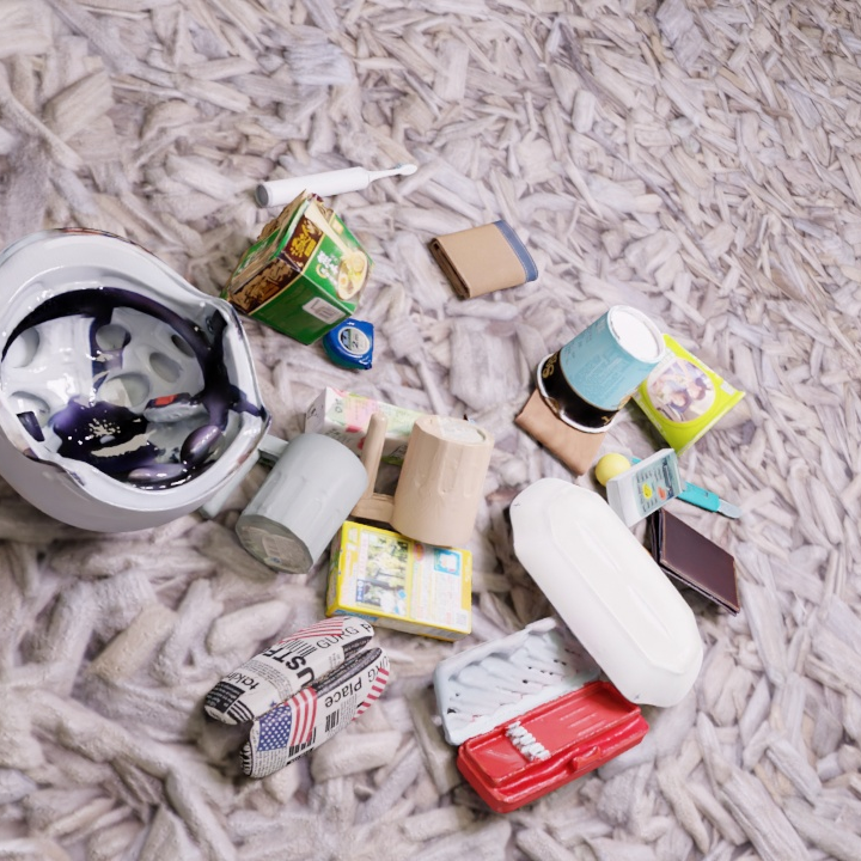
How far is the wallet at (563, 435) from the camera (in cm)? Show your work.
Endpoints: (521, 409), (596, 457)
Actual span: about 10.2 cm
Apparent span = sqrt((596 - 521)^2 + (457 - 409)^2) = 89 px
Focal length: about 1100 px
Distance from the camera = focal length * actual span / apparent span = 1100 * 10.2 / 89 = 126.1 cm
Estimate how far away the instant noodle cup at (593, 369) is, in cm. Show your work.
Endpoints: (642, 312), (557, 416)
Actual span: about 15.1 cm
Apparent span = sqrt((642 - 557)^2 + (416 - 312)^2) = 134 px
Distance from the camera = focal length * actual span / apparent span = 1100 * 15.1 / 134 = 124.0 cm
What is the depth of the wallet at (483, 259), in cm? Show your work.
Endpoints: (442, 272), (527, 248)
Actual span: about 10.3 cm
Apparent span = sqrt((527 - 442)^2 + (272 - 248)^2) = 88 px
Distance from the camera = focal length * actual span / apparent span = 1100 * 10.3 / 88 = 128.8 cm
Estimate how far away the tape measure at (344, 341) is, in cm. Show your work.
Endpoints: (321, 343), (374, 343)
Actual span: about 5.4 cm
Apparent span = 374 - 321 = 53 px
Distance from the camera = focal length * actual span / apparent span = 1100 * 5.4 / 53 = 112.1 cm
